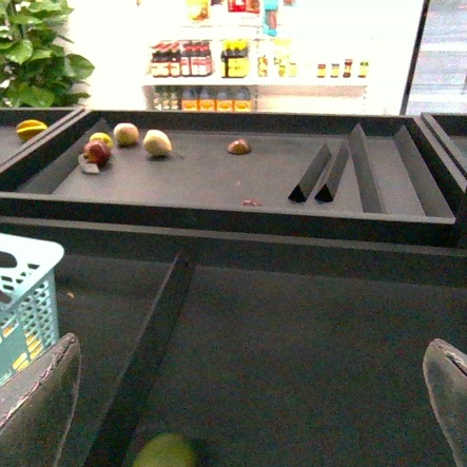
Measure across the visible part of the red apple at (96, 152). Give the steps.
Real size ≈ 8.2 cm
Edge pixels: (87, 143), (106, 162)
Apparent size = √((106 - 87)² + (162 - 143)²) = 27 px
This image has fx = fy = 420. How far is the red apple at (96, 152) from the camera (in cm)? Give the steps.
Depth = focal length × real size / apparent size = 420 × 8.2 / 27 = 127.6 cm
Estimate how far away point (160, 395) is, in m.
0.58
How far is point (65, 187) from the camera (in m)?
1.17
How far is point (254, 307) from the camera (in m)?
0.73
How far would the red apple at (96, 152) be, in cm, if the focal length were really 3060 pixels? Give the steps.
Depth = focal length × real size / apparent size = 3060 × 8.2 / 27 = 929.3 cm
